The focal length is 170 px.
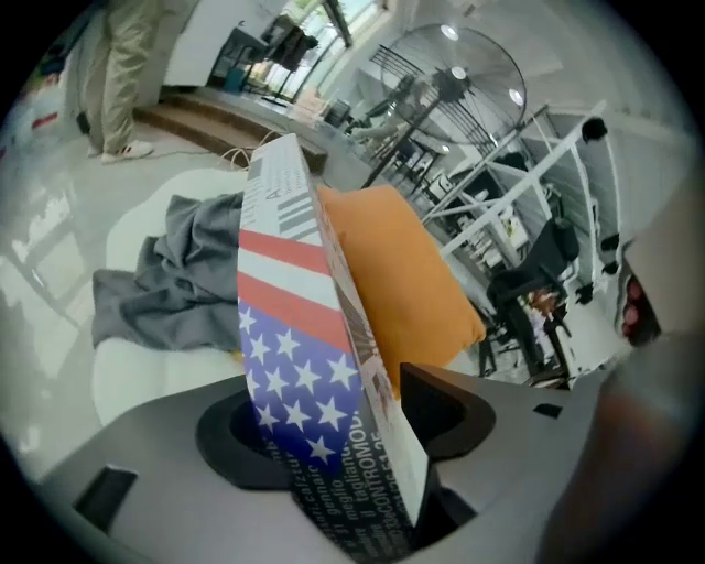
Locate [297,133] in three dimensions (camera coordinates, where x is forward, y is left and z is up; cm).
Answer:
(108.7, 44.5, 126.9)

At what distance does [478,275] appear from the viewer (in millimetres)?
1789

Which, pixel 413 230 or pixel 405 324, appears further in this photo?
pixel 413 230

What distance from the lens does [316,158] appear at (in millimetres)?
1021

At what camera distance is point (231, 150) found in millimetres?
651

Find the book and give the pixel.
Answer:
(296, 329)

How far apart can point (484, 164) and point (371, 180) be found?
1.021 meters

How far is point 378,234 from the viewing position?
25.1 centimetres

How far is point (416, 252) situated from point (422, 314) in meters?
0.097

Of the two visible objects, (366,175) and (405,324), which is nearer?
(405,324)

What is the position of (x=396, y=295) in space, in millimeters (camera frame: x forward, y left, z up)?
(222, -62, -17)

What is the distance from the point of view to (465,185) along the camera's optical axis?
1.140 metres

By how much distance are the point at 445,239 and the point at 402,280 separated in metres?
1.672

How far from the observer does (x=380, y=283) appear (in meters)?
0.229

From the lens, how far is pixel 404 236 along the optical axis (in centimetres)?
25.6

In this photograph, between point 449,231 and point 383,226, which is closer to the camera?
point 383,226

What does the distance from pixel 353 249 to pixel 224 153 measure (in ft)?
3.619

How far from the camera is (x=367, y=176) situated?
1.316 m
